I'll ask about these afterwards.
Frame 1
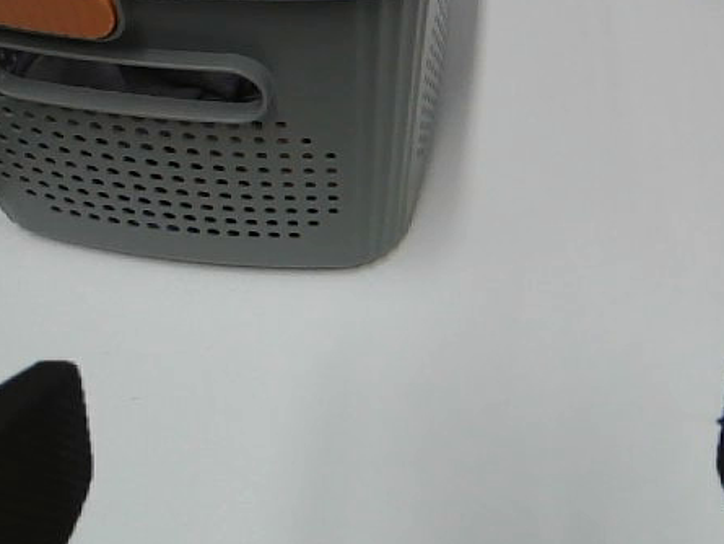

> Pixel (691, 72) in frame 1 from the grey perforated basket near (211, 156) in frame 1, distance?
It comes to 35.6 centimeters.
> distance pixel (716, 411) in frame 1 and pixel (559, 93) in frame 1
That's roughly 23.3 centimeters.
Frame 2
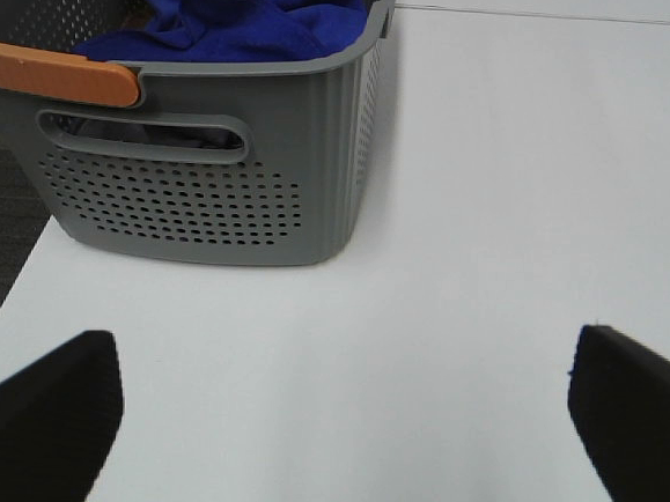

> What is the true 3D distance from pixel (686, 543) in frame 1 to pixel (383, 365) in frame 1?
It's about 15.7 centimeters.
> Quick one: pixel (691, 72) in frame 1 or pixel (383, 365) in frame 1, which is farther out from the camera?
I think pixel (691, 72) in frame 1.
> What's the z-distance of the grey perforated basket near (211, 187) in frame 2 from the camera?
Close to 35.9 centimeters.
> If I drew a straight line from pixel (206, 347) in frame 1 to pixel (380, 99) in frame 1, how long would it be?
Around 16.3 centimeters.
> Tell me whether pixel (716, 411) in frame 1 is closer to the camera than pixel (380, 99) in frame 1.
No.
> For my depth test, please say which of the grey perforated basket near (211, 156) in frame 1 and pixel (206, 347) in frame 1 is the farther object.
The more distant is pixel (206, 347) in frame 1.
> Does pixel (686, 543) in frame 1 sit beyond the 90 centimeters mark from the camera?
No.
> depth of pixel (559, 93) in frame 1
I'd estimate 52.6 centimeters.
